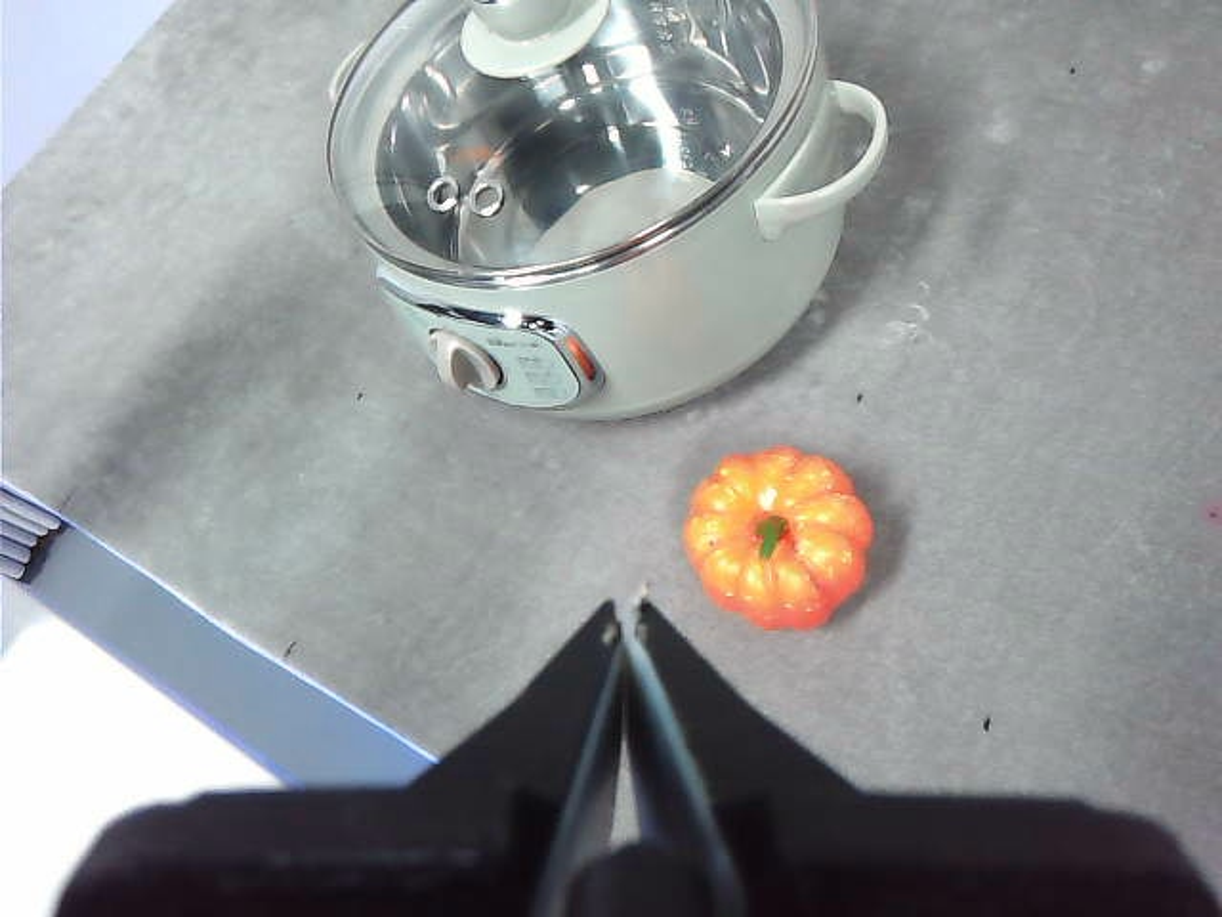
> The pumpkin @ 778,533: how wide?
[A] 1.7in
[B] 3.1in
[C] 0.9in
B
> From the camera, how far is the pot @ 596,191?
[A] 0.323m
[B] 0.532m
B
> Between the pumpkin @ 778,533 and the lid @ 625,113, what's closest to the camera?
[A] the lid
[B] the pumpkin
B
